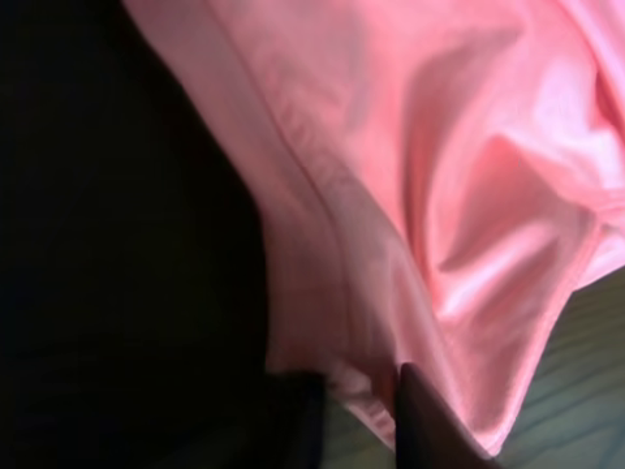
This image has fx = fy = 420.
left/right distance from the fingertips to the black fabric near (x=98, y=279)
Left: 1.8 inches.
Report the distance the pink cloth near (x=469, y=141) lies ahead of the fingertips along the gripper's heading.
About 2.2 inches.
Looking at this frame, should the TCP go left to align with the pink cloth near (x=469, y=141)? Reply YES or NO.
NO.
